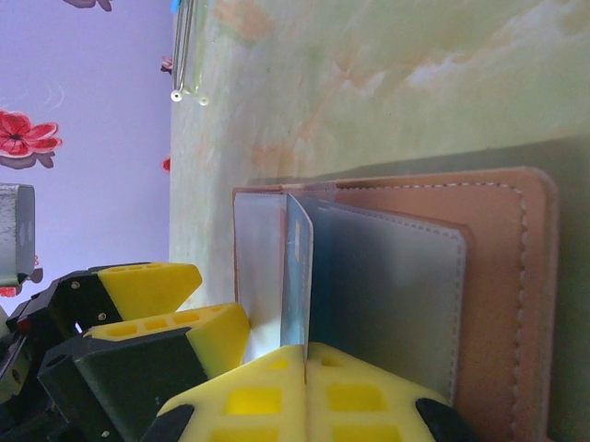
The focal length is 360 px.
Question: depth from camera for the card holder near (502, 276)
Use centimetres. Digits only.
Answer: 6.3

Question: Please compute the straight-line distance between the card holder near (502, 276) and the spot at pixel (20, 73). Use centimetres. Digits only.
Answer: 70.3

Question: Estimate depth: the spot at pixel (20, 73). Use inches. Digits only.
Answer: 21.3

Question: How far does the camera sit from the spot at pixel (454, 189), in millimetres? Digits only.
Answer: 72

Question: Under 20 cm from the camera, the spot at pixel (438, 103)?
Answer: yes

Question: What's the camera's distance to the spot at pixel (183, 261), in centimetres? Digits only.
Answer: 41.3

